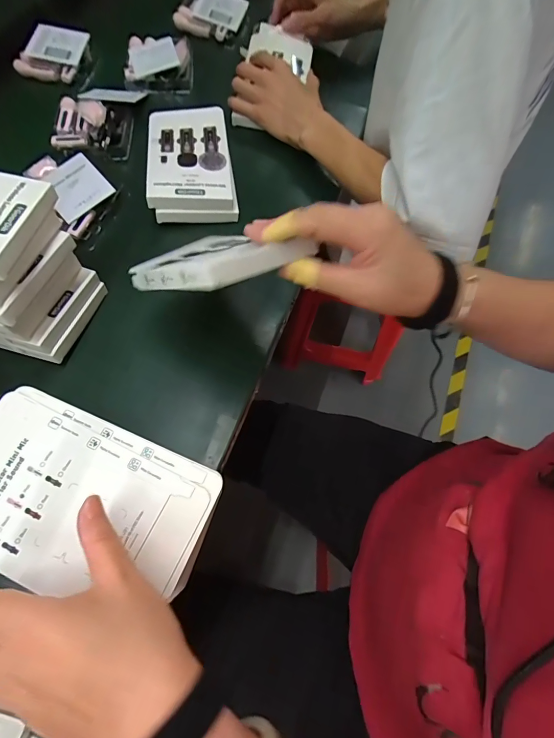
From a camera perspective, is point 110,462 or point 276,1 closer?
point 110,462

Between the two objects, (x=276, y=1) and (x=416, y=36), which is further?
(x=276, y=1)

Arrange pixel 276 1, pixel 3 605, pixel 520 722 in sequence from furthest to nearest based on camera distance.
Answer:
1. pixel 276 1
2. pixel 3 605
3. pixel 520 722

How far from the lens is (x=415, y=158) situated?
35.8 centimetres

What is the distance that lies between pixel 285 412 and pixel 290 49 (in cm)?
57.5

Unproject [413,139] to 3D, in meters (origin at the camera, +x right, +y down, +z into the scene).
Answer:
(0.132, -0.220, 0.349)

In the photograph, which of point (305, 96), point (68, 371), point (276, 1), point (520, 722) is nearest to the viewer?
point (520, 722)

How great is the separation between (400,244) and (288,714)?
459 millimetres

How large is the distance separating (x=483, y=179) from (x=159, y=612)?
47.0cm

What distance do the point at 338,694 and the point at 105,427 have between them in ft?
1.207

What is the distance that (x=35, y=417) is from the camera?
12.31 inches

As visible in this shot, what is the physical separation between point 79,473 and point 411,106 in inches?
17.01

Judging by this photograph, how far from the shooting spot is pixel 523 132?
506 mm

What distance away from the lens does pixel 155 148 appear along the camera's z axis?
47.3 cm

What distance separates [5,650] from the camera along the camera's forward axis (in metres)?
0.207

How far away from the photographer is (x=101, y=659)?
199 millimetres

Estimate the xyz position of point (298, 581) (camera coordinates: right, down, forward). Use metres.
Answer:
(0.055, 0.519, 0.898)

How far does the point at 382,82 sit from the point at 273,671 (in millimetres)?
647

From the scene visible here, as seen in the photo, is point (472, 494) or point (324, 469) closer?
point (472, 494)

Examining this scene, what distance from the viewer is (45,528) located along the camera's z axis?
0.289 m

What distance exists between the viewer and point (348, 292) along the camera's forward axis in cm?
28.2

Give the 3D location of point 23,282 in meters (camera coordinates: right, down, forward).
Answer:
(-0.219, -0.075, 0.325)

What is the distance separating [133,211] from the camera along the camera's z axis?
0.459 m
